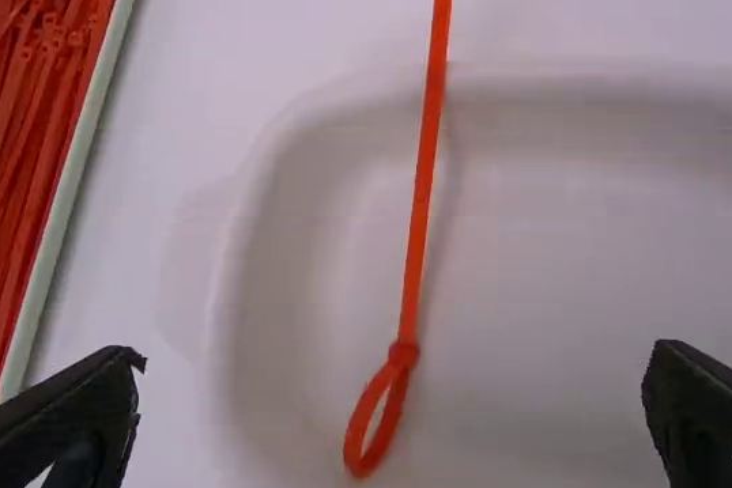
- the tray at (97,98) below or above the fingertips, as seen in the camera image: above
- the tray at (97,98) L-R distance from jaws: left 15.1cm
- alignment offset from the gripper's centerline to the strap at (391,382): left 0.1cm, down 7.3cm
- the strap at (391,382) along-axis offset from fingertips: 6.7cm
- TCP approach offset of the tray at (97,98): 19.0cm
